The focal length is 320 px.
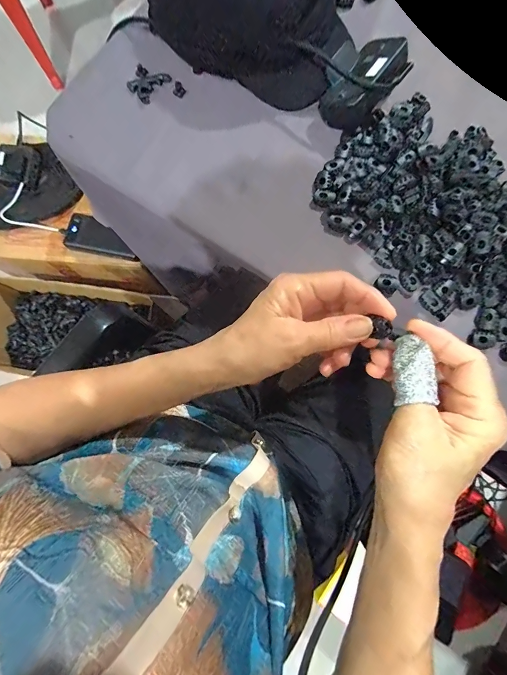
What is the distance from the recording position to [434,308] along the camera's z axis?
1.019 ft

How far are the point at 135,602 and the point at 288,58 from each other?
1.555 ft

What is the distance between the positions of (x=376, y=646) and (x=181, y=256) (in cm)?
58.3

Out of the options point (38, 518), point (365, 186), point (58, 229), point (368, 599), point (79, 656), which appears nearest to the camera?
point (79, 656)

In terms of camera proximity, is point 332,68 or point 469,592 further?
point 469,592

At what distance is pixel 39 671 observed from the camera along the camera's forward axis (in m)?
0.137

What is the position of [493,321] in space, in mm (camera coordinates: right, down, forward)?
(230, -15, 310)

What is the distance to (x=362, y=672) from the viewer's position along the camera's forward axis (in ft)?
0.731

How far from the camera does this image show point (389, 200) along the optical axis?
1.064ft

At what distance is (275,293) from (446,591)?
0.726 metres

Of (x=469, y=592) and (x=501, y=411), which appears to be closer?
(x=501, y=411)

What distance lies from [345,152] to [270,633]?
1.427 ft

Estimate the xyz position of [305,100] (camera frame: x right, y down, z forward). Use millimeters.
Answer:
(58, -263, 360)

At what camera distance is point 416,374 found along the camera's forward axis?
192 millimetres

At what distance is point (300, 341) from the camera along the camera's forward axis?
199 millimetres

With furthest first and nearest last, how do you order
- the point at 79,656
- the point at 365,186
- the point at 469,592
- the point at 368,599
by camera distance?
the point at 469,592, the point at 365,186, the point at 368,599, the point at 79,656

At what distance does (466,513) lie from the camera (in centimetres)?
61.7

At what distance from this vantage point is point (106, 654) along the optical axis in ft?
0.504

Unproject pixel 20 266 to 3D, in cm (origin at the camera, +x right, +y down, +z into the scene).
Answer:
(-51.6, -15.7, 71.8)

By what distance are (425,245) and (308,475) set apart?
28.1 centimetres

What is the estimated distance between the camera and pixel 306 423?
425 millimetres

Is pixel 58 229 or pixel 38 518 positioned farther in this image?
pixel 58 229

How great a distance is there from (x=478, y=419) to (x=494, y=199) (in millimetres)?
258
